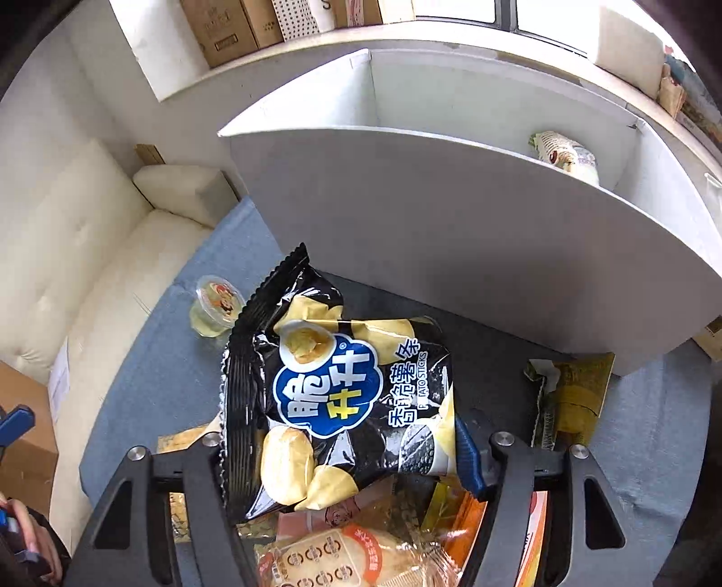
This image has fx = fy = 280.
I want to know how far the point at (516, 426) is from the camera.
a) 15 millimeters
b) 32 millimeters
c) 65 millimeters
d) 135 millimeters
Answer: d) 135 millimeters
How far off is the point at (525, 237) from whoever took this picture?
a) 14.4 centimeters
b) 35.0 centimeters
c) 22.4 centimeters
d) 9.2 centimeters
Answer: d) 9.2 centimeters
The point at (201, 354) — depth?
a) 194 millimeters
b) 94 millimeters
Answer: a) 194 millimeters
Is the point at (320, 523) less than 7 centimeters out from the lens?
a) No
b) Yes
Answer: a) No
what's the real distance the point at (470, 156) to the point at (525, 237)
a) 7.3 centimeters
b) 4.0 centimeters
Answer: b) 4.0 centimeters
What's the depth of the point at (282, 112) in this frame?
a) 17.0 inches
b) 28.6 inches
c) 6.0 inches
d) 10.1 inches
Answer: c) 6.0 inches
